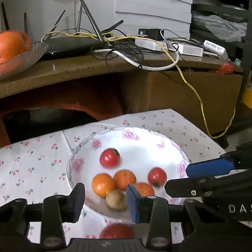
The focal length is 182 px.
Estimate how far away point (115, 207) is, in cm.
21.3
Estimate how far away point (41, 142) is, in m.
0.354
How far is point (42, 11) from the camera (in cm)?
50.9
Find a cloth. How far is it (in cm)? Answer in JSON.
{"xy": [19, 171], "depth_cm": 29.3}
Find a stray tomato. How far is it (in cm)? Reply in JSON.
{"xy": [116, 231], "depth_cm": 18.0}
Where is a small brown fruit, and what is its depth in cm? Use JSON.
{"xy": [115, 200], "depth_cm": 21.4}
